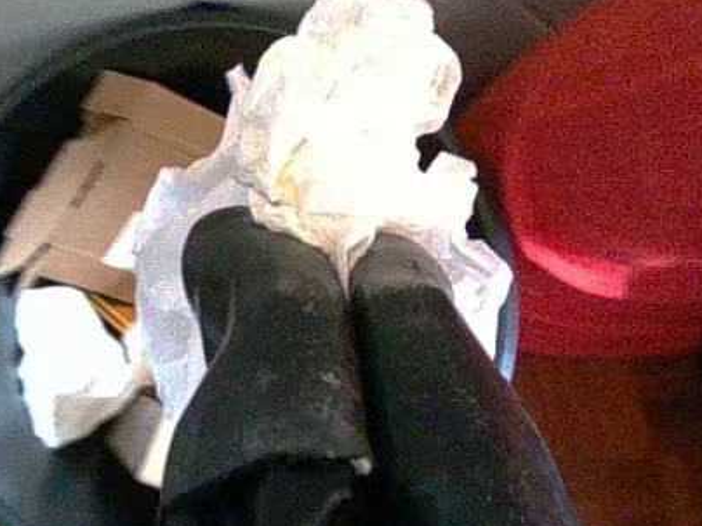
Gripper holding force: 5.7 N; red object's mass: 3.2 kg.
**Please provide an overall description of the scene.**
Two dark gripper fingers extend from the bottom of the view toward crumpled white material in a dark, rounded container. Pieces of brown cardboard and another white crumpled item lie to the left. A bright red object stands to the right, above a reddish-brown surface.

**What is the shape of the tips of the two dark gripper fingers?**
Rounded

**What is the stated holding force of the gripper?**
5.7 N

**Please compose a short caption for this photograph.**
A dark two-fingered gripper reaches for crumpled white material among discarded items.

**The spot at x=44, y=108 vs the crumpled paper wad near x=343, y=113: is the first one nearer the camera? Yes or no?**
No

